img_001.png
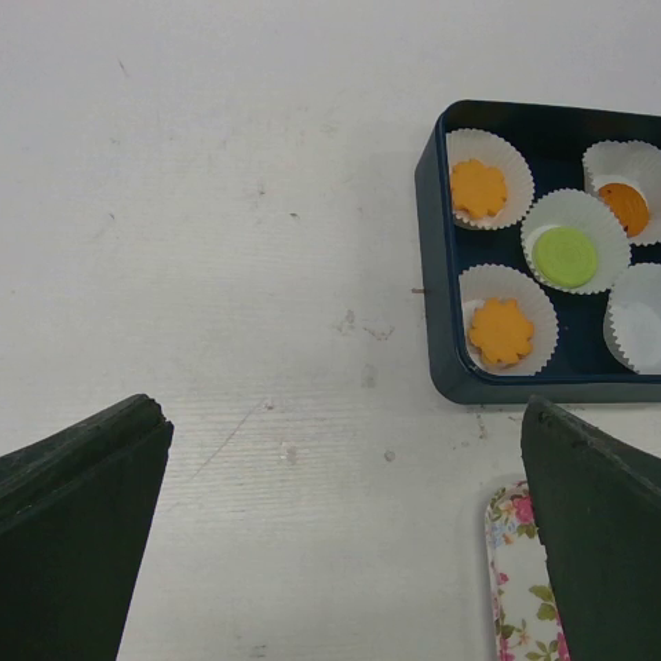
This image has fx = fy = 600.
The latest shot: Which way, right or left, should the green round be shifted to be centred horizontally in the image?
left

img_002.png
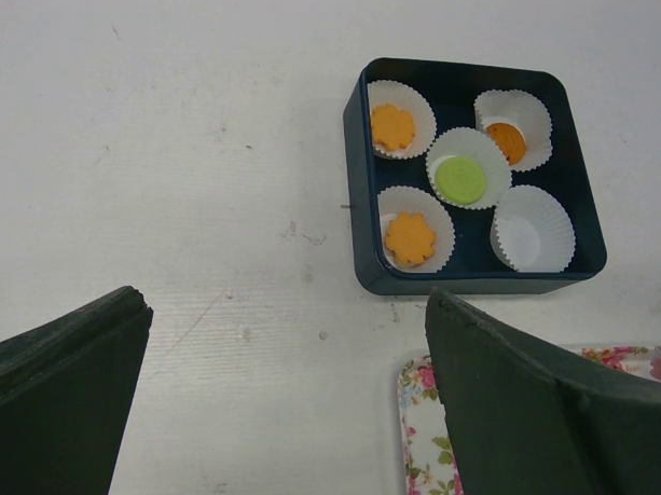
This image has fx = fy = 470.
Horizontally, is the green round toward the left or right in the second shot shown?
right

